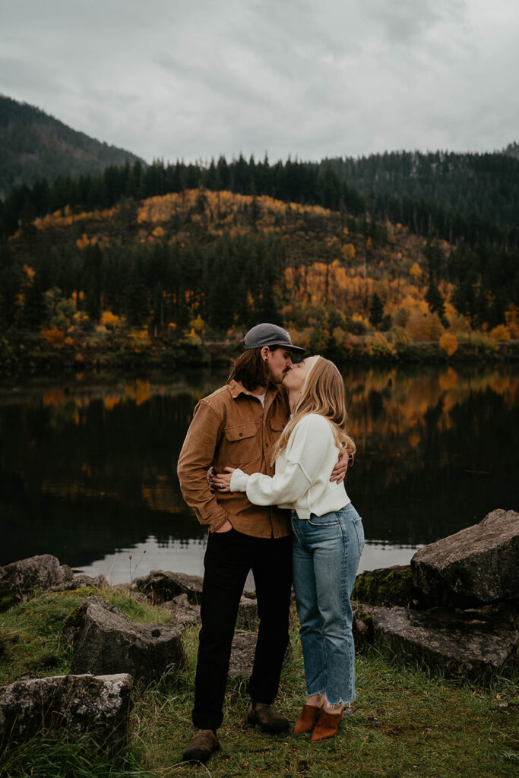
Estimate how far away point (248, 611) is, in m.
6.91
